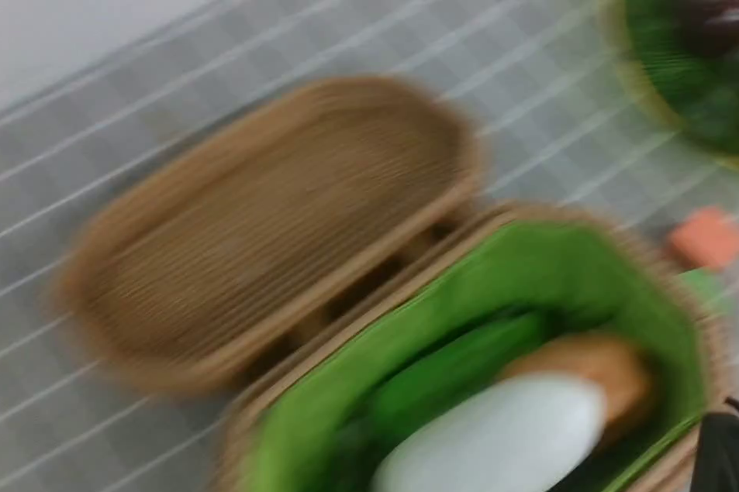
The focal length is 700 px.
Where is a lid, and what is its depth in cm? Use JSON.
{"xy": [279, 211], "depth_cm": 45.3}
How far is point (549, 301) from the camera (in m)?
0.394
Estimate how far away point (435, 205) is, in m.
0.393
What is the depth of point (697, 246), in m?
0.457
